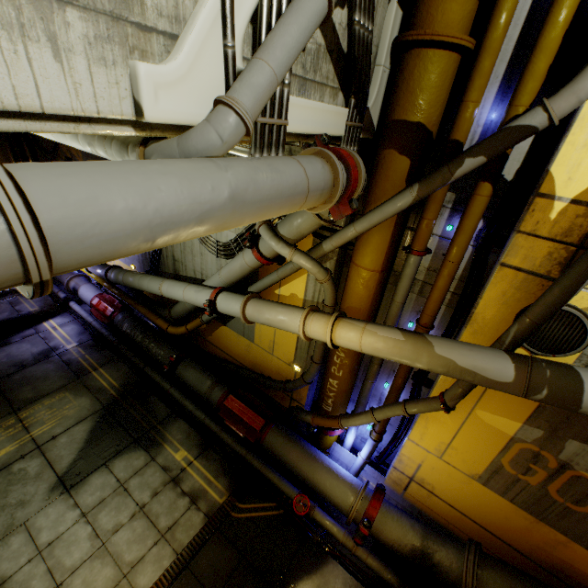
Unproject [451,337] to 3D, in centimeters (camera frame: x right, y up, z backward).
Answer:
(284, -79, -529)

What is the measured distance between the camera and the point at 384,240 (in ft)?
15.4

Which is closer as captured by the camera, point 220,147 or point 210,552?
point 220,147

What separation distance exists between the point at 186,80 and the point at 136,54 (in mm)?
287

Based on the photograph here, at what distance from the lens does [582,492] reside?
452cm

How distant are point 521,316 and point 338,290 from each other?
3242mm

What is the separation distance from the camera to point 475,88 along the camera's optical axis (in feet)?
11.8

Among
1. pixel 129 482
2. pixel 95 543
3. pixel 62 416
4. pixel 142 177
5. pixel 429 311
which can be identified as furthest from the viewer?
pixel 62 416

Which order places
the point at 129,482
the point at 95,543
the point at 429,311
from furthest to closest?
the point at 129,482, the point at 95,543, the point at 429,311

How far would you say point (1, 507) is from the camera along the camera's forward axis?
19.4 ft

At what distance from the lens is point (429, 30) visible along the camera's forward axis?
335 cm

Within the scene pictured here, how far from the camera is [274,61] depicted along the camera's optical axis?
206 cm

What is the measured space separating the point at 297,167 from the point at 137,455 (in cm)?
775

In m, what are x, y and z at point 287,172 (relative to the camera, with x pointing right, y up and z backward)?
(-0.06, 0.99, -2.39)

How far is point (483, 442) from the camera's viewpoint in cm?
518

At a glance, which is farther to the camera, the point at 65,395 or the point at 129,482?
the point at 65,395

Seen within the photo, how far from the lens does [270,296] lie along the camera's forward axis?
7012mm

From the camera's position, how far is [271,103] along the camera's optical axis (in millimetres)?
2471

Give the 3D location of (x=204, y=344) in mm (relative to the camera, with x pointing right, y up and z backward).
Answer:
(-2959, -1684, -9711)

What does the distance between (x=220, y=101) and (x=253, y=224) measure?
175 inches

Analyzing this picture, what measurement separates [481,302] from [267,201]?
3779 mm

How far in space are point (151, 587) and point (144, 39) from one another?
770cm
